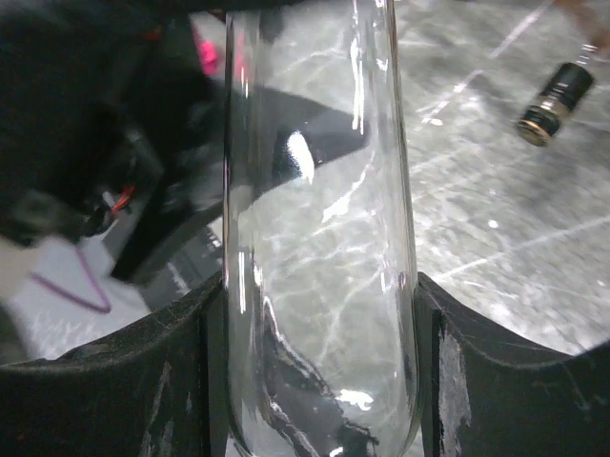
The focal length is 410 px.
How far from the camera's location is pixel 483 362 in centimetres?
6.1

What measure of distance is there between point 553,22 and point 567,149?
12.3 centimetres

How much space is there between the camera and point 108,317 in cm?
52.5

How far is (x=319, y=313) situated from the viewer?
0.12 meters

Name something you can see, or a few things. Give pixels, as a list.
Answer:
- clear glass wine bottle [321,238]

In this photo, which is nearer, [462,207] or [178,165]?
[178,165]

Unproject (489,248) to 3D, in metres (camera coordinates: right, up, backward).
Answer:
(0.166, -0.018, -0.356)

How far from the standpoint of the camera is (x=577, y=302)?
322mm

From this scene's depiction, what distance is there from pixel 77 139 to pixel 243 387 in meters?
0.09

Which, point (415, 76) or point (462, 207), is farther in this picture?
point (415, 76)

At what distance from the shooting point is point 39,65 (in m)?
0.11

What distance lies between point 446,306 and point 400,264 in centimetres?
3.2

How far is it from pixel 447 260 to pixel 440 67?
0.19 metres

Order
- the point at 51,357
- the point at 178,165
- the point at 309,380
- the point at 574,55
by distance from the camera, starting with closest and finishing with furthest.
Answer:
the point at 309,380 < the point at 178,165 < the point at 574,55 < the point at 51,357

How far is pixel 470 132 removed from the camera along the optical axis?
0.38 metres

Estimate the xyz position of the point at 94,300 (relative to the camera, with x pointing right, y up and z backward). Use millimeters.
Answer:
(-257, -89, -536)

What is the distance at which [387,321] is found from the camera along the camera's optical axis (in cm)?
12.5

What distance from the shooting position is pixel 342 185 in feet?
0.42
